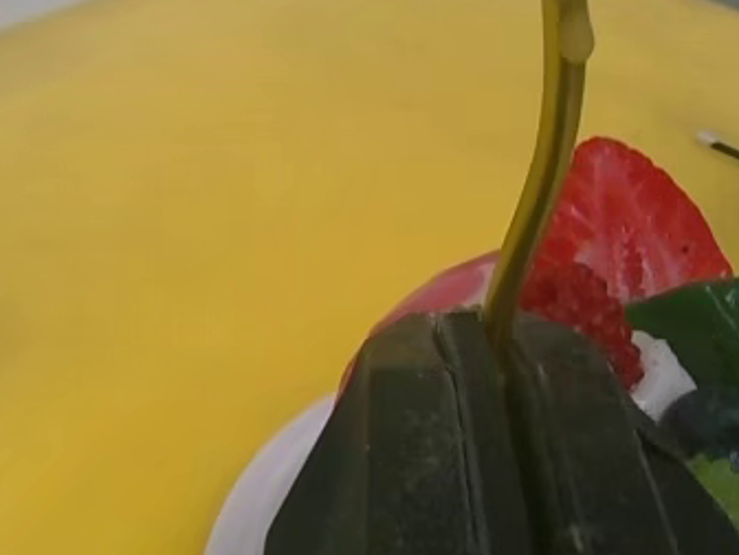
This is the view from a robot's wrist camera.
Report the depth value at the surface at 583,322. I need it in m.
approximately 0.122 m
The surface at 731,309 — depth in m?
approximately 0.117 m
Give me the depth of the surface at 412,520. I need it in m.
approximately 0.060 m
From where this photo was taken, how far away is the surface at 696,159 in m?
approximately 0.308 m
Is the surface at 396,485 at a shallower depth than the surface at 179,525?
yep
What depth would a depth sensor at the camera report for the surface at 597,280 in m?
approximately 0.129 m
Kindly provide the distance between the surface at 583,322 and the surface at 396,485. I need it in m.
approximately 0.066 m
